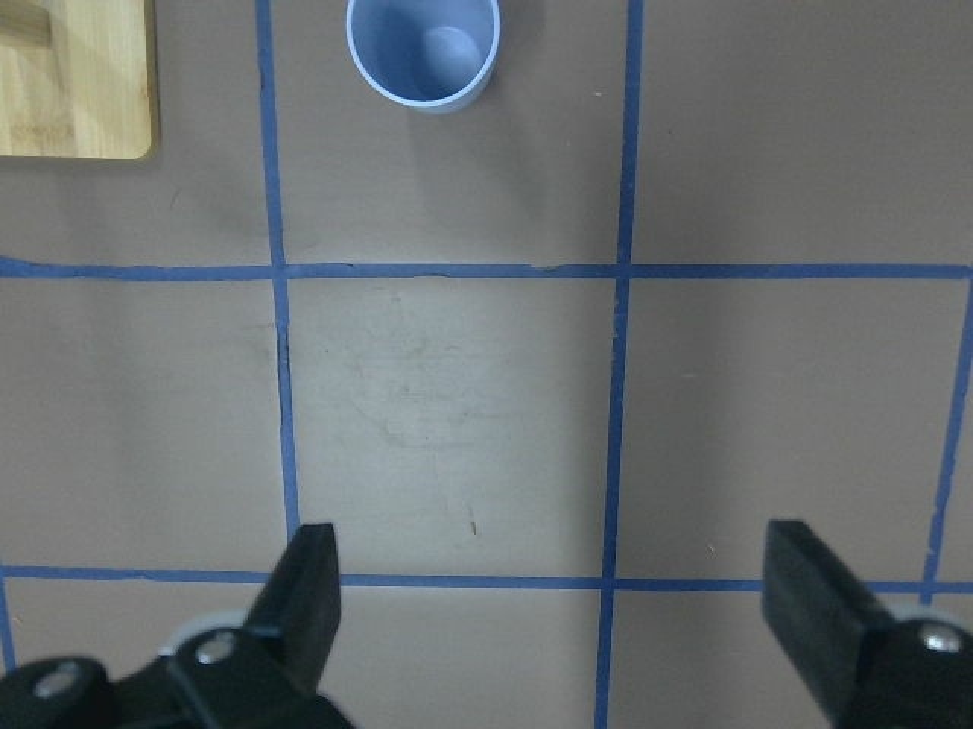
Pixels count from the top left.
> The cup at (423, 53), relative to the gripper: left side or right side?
left
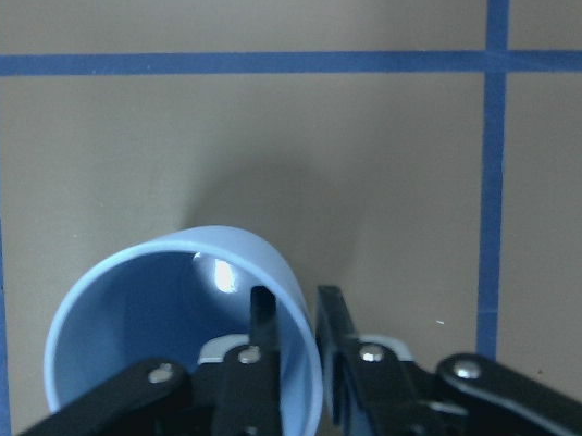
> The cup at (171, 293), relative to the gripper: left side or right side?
left
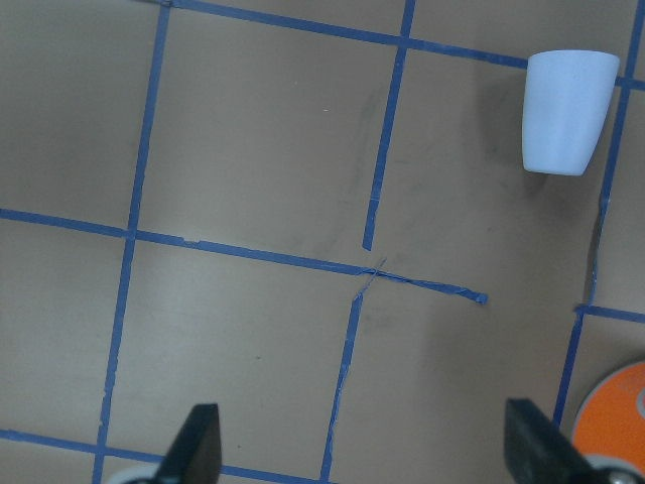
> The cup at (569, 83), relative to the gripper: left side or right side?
right
